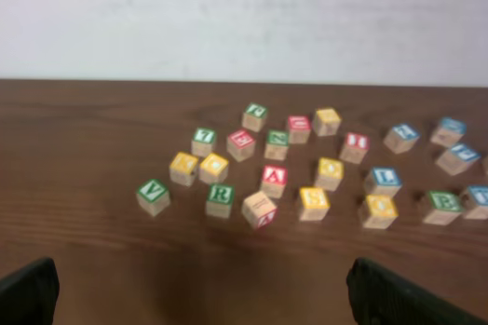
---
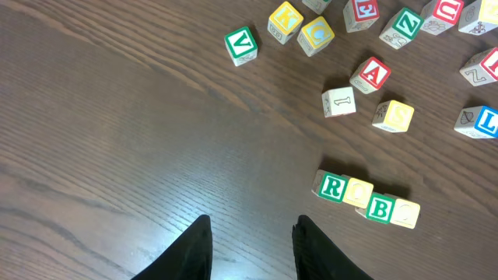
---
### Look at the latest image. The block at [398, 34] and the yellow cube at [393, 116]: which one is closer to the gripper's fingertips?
The yellow cube

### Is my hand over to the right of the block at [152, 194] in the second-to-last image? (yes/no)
Yes

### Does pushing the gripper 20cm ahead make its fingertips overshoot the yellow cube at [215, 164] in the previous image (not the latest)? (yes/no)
No

